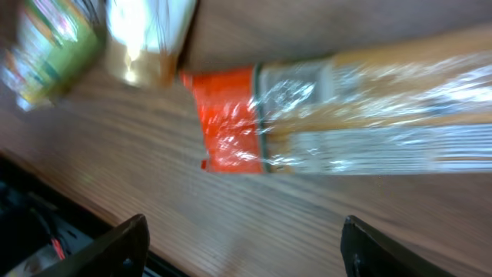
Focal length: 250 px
the green packet side relative to gripper (left/right): left
tool tip to the green packet along axis (cm): 13.1
Up/down to aim the jaws at the green packet (camera frame): up
